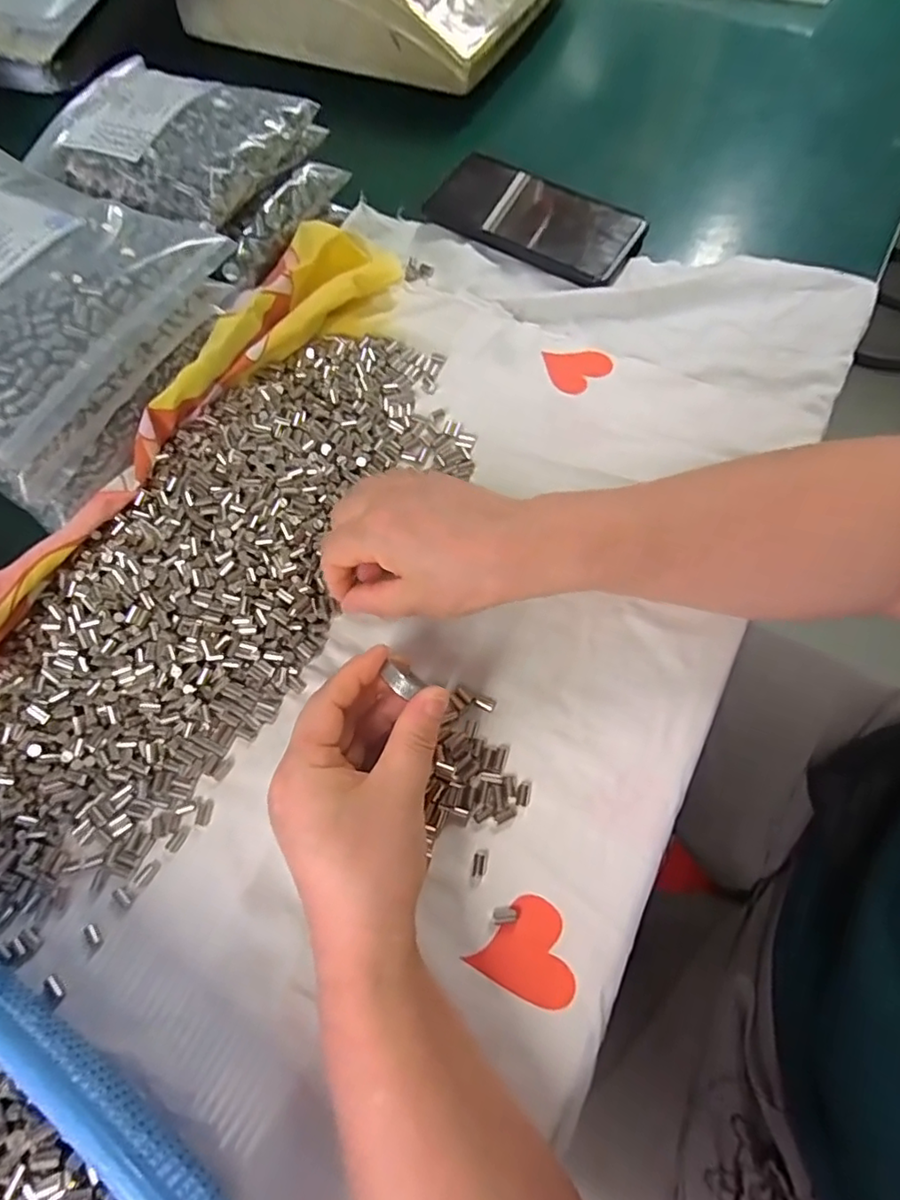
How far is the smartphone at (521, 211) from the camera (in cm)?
45.1
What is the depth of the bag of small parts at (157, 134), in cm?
40.4
